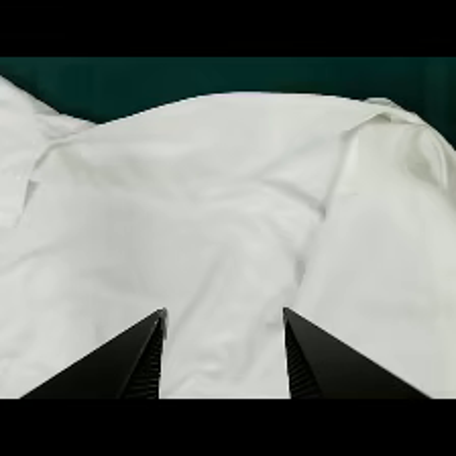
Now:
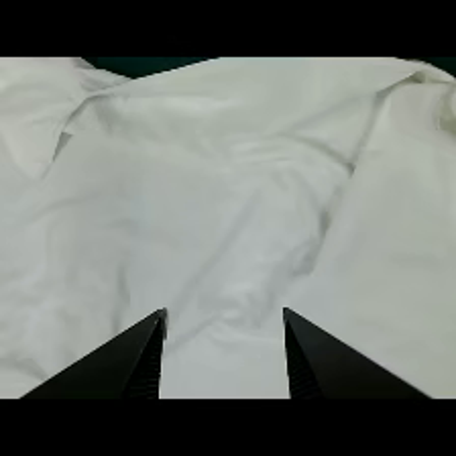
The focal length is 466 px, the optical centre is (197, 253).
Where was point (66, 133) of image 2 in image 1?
[33, 181]
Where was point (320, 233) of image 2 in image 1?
[297, 279]
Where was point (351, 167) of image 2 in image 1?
[322, 211]
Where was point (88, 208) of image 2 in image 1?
[60, 258]
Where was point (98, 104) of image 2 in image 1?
[64, 151]
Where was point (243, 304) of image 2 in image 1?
[222, 355]
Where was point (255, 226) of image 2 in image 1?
[229, 274]
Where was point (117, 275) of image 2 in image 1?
[93, 326]
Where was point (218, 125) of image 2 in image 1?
[185, 170]
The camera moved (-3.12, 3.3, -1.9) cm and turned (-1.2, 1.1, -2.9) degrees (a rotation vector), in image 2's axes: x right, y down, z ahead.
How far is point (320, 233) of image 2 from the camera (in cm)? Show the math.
In image 1: (297, 279)
Lens distortion: small
Without the rotation = (297, 279) rotated by (1.2, -1.1, 2.9) degrees = (286, 274)
Disparity in y = 274 - 233 = 41 px
Pixels from centre = 274 - 253 = 21 px
Depth = (focal length × move down - pixels from centre × move ahead) / disparity = (466 × 3.3 - 21 × (-1.9)) / 41 = (1537.8 - (-39.9)) / 41 = 1577.7 / 41 = 38.5 cm
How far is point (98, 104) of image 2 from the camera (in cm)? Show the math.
In image 1: (64, 151)
Lens distortion: small
Without the rotation = (64, 151) rotated by (1.2, -1.1, 2.9) degrees = (59, 133)
Disparity in x = 59 - 98 = -39 px
Pixels from centre = 59 - 197 = -138 px
Depth = (focal length × move right - pixels from centre × move ahead) / disparity = (466 × (-3.12) - (-138) × (-1.9)) / (-39) = (-1453.92 - 262.2) / (-39) = -1716.12 / (-39) = 44.0 cm
